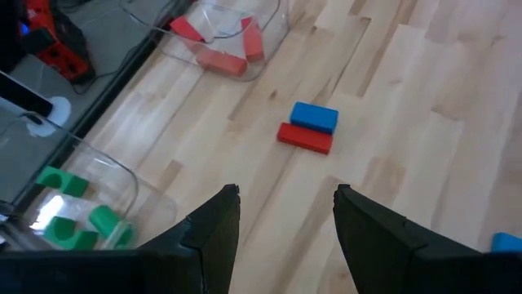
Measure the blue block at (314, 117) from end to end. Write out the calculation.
Actual size: about 6.2 cm
Edge pixels: (292, 112), (336, 123)
Apparent size = sqrt((336 - 292)^2 + (123 - 112)^2) = 45 px
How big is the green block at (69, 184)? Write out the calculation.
Actual size: about 7.1 cm
Edge pixels: (41, 173), (85, 190)
Apparent size = sqrt((85 - 41)^2 + (190 - 173)^2) = 47 px
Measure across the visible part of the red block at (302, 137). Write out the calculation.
Actual size: about 7.4 cm
Edge pixels: (279, 131), (331, 145)
Apparent size = sqrt((331 - 279)^2 + (145 - 131)^2) = 54 px
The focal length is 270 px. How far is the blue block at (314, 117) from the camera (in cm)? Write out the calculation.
Depth = focal length * actual size / apparent size = 270 * 6.2 / 45 = 37.2 cm
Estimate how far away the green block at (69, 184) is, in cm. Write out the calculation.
Depth = focal length * actual size / apparent size = 270 * 7.1 / 47 = 40.8 cm
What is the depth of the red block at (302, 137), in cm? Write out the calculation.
Depth = focal length * actual size / apparent size = 270 * 7.4 / 54 = 37.0 cm
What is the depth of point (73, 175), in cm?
39.8
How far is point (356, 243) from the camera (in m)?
0.084
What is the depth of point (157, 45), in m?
0.521
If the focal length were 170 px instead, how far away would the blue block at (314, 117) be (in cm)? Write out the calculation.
Depth = focal length * actual size / apparent size = 170 * 6.2 / 45 = 23.4 cm
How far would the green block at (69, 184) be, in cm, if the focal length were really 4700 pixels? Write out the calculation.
Depth = focal length * actual size / apparent size = 4700 * 7.1 / 47 = 710.0 cm
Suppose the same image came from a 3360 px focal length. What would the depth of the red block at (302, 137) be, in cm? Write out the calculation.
Depth = focal length * actual size / apparent size = 3360 * 7.4 / 54 = 460.4 cm
